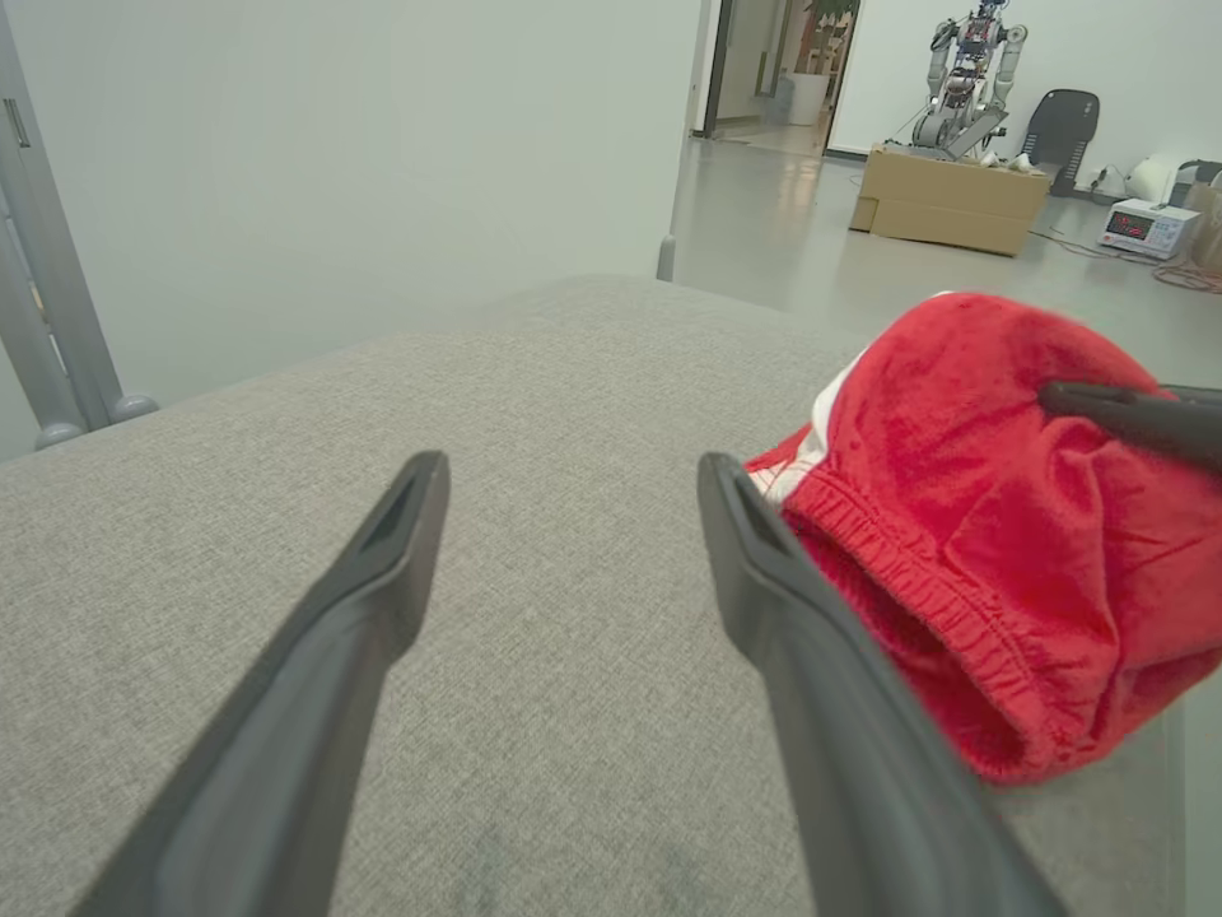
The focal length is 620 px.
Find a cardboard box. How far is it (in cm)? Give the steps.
Pixel: (941, 201)
Edge pixels: (861, 185), (1034, 219)
Span in the image = sqrt((1034 - 861)^2 + (219 - 185)^2) = 176 px
Real span: about 76.9 cm
Distance = focal length * real span / span in the image = 620 * 76.9 / 176 = 270.9 cm
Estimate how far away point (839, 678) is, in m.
0.069
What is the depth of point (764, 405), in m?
0.384
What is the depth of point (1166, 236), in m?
2.753
